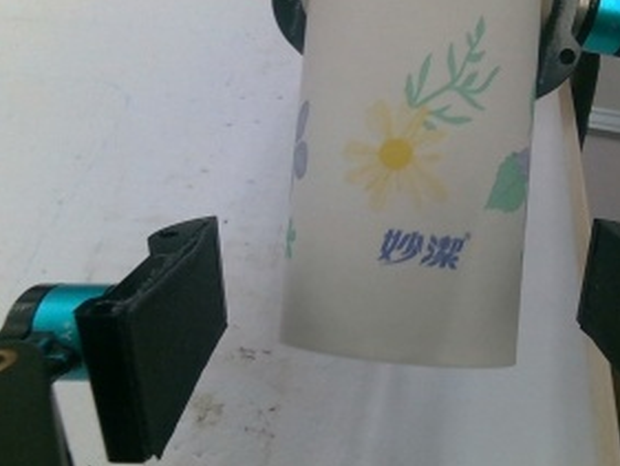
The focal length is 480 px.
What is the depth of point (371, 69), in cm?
9.4
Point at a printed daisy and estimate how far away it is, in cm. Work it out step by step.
Location: (393, 164)
Edges: (347, 157), (437, 153)
Span in the image = √((437 - 347)² + (157 - 153)²) = 90 px
Actual span ≈ 1.8 cm
Depth = focal length × actual span / span in the image = 480 × 1.8 / 90 = 9.6 cm
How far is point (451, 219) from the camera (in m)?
0.09
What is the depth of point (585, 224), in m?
0.28
